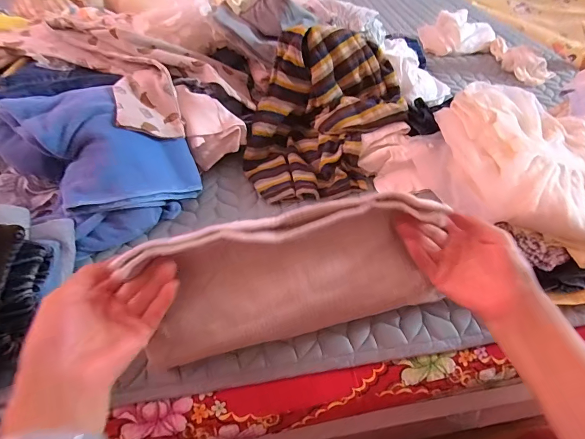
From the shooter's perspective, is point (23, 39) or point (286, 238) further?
point (23, 39)

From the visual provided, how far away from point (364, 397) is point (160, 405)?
0.718 feet

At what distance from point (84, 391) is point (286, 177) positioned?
1.234 ft

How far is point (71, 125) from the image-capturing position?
48.3cm

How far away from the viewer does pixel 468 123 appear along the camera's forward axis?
0.503m

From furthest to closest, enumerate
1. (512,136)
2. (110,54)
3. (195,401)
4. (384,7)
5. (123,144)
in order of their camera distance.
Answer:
(384,7), (110,54), (123,144), (512,136), (195,401)

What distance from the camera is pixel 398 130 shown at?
0.580 meters

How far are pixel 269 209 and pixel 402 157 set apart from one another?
224 mm

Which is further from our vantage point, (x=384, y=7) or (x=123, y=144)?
(x=384, y=7)

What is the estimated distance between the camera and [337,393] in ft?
1.302

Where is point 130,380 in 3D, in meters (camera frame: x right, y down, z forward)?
(-0.168, 0.169, 0.401)

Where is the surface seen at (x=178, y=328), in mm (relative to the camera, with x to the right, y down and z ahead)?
(-110, 106, 366)

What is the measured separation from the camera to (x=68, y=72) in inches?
22.78

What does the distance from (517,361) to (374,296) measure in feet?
0.486

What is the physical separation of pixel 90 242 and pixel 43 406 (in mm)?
266

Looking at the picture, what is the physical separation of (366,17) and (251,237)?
557 millimetres

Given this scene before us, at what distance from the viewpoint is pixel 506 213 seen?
0.386 m

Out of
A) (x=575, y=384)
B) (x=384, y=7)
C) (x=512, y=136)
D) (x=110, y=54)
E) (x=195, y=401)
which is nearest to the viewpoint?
(x=575, y=384)

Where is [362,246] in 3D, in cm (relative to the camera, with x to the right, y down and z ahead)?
(7.4, 2.8, 36.6)

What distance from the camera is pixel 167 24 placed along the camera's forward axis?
0.582 meters

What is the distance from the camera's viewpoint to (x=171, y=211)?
0.567m

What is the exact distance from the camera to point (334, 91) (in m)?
0.597

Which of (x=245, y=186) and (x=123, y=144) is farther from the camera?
(x=245, y=186)
